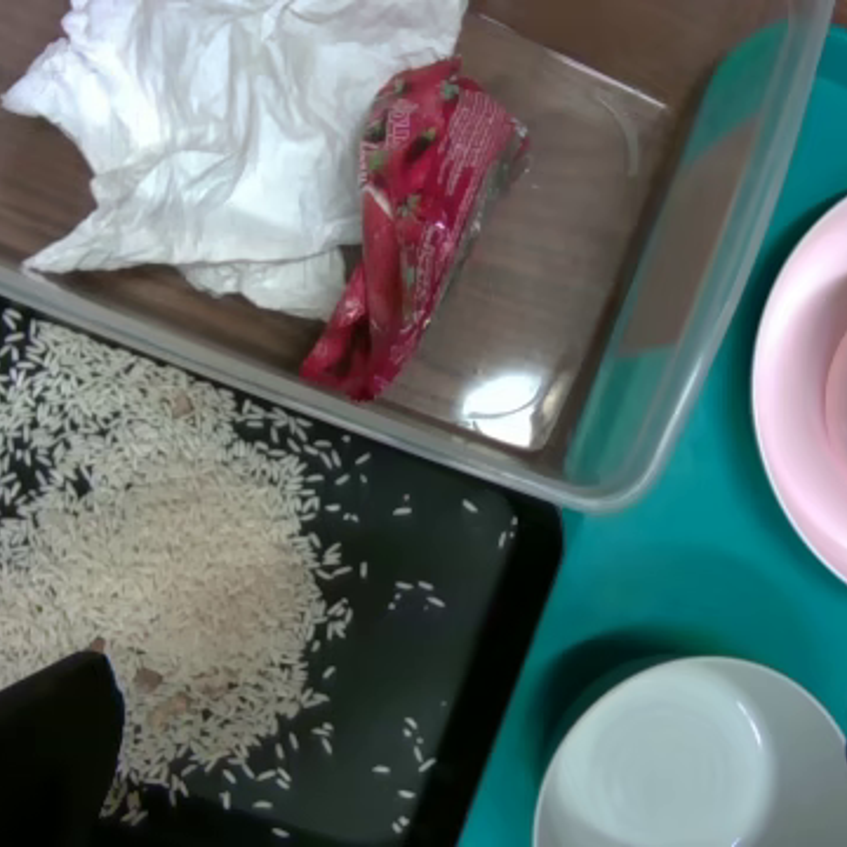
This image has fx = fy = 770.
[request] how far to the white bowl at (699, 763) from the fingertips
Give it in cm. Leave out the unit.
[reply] 25.2
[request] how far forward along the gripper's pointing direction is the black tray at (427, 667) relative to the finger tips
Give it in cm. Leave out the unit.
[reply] 15.7
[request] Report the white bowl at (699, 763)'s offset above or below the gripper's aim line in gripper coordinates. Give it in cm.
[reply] 18.6 down
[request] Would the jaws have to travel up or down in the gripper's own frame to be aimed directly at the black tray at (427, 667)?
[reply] down
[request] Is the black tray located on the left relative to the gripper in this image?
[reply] yes
